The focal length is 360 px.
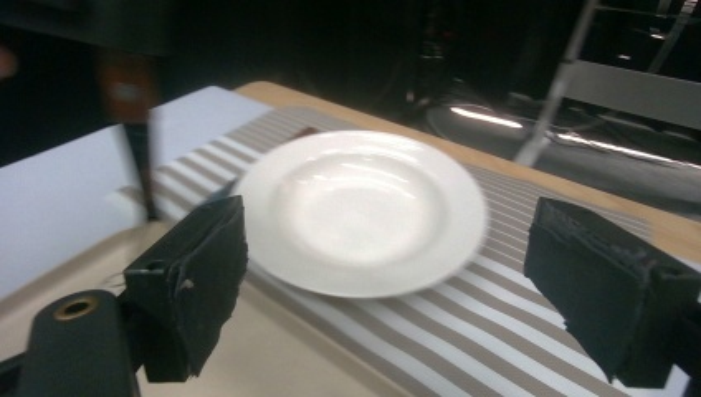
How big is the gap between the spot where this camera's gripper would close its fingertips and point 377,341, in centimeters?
15.6

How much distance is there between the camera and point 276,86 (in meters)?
0.61

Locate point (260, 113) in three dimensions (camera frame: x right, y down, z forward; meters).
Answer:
(-0.123, -0.117, 0.495)

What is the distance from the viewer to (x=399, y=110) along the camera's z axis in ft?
5.41

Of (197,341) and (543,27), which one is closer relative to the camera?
(197,341)

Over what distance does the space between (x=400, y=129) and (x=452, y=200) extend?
0.22 m

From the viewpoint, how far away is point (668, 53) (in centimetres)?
135.6

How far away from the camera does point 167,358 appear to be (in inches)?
2.60

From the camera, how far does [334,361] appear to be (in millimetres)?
224

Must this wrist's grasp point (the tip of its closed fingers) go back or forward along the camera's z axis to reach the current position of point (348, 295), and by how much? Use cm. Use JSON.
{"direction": "forward", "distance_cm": 11.4}

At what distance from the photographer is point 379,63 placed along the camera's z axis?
1.48 m

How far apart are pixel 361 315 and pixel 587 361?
0.493ft

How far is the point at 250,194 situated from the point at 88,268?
0.14 meters

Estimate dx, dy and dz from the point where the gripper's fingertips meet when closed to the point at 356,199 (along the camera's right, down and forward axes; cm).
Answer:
(-0.3, -0.5, 23.3)

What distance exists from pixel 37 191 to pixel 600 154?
187.1 cm

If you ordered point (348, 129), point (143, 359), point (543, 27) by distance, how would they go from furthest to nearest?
point (543, 27)
point (348, 129)
point (143, 359)

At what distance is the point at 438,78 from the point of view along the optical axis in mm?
1839

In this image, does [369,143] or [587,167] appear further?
[587,167]

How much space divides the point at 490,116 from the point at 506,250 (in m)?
1.70

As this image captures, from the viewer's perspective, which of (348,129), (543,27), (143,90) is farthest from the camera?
(543,27)

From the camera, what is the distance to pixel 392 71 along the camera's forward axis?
59.09 inches

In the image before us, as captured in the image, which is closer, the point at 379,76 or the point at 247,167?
the point at 247,167

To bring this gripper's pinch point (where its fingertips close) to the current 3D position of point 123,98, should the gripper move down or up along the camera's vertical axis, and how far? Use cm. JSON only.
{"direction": "up", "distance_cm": 3.9}

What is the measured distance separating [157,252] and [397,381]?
0.643ft

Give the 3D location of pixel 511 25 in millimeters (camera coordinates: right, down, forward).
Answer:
(675, -719, 1489)

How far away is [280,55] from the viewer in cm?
144.6

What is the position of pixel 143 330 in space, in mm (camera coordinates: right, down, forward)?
(-37, 24, 64)
